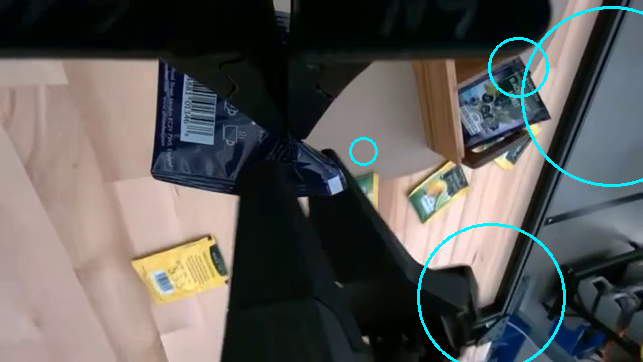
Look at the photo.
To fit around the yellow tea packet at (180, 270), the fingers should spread 7.7 cm.
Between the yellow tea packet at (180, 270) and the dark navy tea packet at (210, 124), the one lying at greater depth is the yellow tea packet.
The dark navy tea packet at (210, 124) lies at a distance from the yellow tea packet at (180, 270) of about 25.8 cm.
